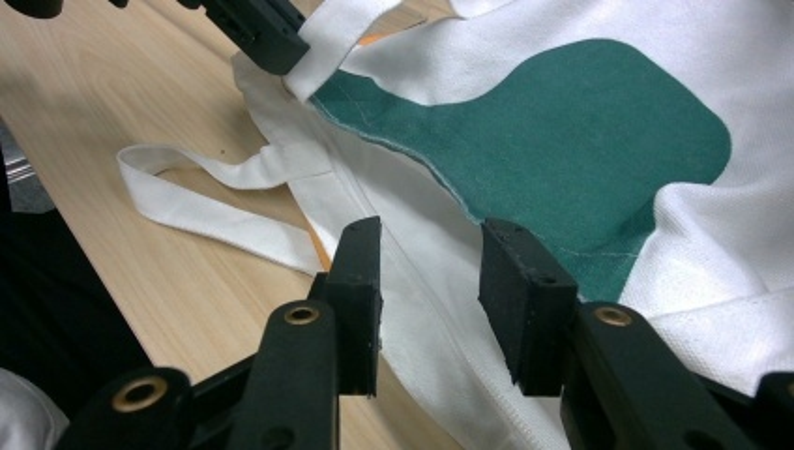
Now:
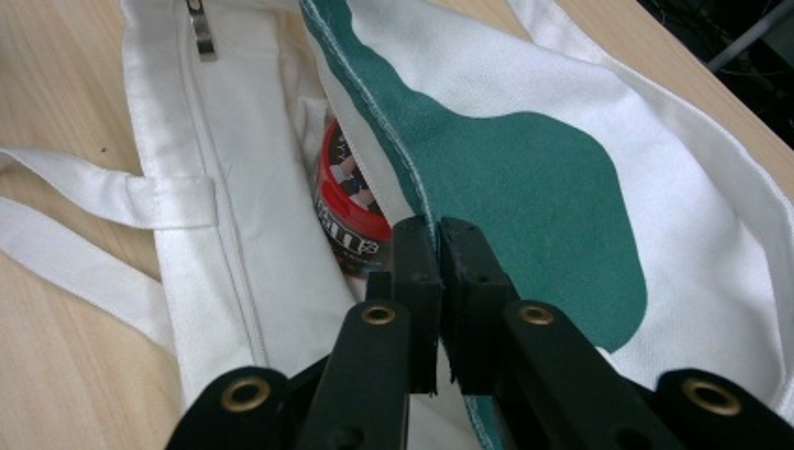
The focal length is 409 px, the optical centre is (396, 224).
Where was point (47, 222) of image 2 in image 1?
[198, 200]
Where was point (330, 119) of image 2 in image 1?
hidden
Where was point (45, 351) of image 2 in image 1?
[213, 293]
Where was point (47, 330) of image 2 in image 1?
[211, 279]
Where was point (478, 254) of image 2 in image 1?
on the gripper
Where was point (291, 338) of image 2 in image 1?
[418, 240]
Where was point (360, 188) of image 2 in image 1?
hidden
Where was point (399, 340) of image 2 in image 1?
on the gripper
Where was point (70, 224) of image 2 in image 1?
[213, 203]
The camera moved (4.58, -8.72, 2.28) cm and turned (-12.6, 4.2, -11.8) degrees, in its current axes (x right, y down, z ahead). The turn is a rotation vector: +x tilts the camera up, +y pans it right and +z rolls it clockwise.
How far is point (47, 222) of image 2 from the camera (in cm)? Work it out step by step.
Match in image 1: (198, 200)
Lens distortion: small
Corrected for the turn = (198, 200) rotated by (12.6, -4.2, 11.8) degrees = (168, 57)
Parallax in y = 57 − 222 = -165 px
Pixels from centre = 57 − 224 = -167 px
Depth = (focal length × move down − pixels from centre × move ahead) ÷ parallax = (409 × (-8.72) − (-167) × 2.28) ÷ (-165) = (-3566.48 − (-380.76)) ÷ (-165) = -3185.72 ÷ (-165) = 19.3 cm
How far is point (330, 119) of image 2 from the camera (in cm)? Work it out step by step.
Match in image 1: hidden, so can't triangulate
Depth ≈ 22.1 cm
